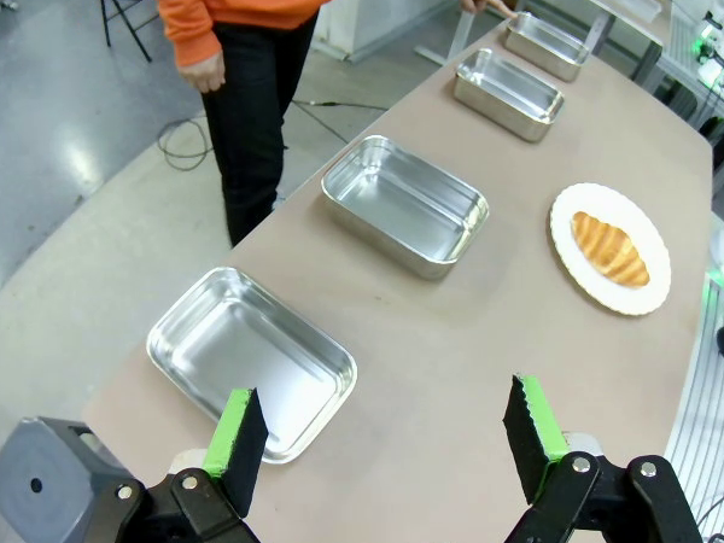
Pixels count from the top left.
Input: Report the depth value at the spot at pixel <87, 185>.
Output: It's 156.7 centimeters away.
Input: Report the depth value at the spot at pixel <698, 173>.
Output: It's 73.0 centimeters away.
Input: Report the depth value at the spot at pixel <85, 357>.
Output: It's 126.3 centimeters away.
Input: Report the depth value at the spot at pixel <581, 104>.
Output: It's 75.6 centimeters away.
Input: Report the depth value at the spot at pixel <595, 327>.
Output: It's 51.3 centimeters away.
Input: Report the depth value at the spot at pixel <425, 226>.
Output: It's 55.3 centimeters away.
